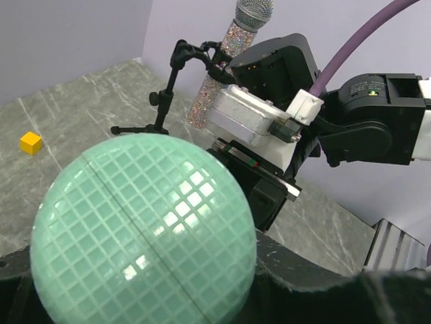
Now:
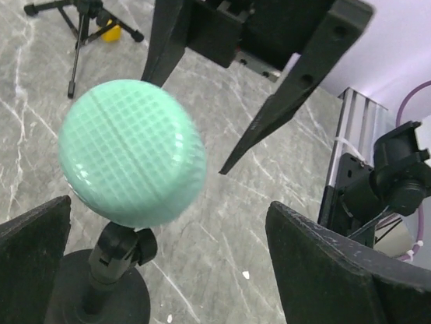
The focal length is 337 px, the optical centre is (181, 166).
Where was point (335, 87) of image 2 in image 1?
[369, 216]
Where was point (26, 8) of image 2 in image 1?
[112, 128]
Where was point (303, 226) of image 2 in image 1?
on the gripper
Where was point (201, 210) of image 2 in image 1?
hidden
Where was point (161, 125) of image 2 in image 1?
moved
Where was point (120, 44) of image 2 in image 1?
hidden
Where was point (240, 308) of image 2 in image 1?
out of view
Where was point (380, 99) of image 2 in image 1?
[414, 233]
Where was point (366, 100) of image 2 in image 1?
[401, 232]
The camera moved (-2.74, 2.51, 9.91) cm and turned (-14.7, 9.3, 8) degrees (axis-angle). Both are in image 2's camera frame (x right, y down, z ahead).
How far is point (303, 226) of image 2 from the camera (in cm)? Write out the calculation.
Match in image 1: it moves with the camera, so can't triangulate
Estimated depth ≈ 10.9 cm
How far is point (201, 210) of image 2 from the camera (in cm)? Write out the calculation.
Match in image 1: hidden, so can't triangulate
Estimated depth ≈ 42.3 cm
